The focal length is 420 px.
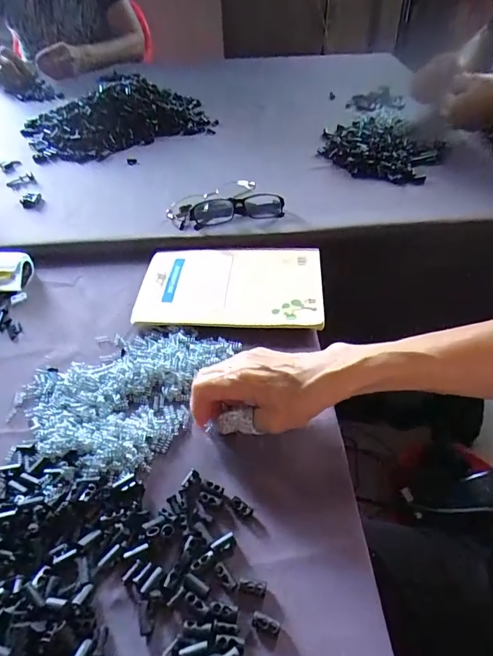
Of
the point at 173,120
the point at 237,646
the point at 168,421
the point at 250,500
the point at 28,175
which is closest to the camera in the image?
the point at 237,646

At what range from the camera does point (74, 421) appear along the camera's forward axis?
371mm

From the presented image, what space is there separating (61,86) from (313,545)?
125.8 centimetres

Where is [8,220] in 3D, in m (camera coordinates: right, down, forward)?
(-0.364, -0.165, 0.643)

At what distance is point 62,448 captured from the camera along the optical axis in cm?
35.5

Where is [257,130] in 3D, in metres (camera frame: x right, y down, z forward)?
(0.026, -0.461, 0.980)

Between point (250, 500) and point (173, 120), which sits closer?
point (250, 500)

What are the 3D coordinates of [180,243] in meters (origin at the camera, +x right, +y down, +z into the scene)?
(-0.088, -0.112, 0.556)

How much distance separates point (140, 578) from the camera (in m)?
0.288

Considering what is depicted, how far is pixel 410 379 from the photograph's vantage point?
0.336 metres

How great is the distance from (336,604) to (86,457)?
0.217 m

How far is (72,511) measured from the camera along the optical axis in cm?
31.7

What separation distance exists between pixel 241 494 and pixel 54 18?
1579 mm

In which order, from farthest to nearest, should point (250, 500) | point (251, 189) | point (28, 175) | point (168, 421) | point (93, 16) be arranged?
point (93, 16) > point (28, 175) > point (251, 189) > point (168, 421) > point (250, 500)

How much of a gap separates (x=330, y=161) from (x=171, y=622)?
0.657 metres

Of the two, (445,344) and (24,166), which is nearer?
(445,344)

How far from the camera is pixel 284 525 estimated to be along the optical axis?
12.39 inches

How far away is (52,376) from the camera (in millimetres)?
415

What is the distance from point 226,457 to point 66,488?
0.419 ft

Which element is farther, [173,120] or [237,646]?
[173,120]

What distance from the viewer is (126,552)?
29.9 centimetres

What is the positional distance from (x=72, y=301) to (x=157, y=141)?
1.435ft

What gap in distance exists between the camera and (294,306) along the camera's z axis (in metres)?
0.461
